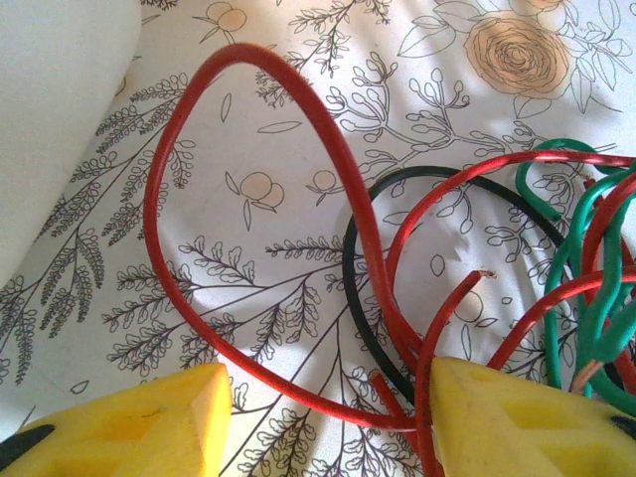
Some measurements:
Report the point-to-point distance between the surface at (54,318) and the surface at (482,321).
11.3 centimeters
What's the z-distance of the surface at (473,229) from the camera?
11.6 centimeters
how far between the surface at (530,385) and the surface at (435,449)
3.1 centimeters
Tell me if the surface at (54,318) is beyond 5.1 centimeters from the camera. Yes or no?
Yes
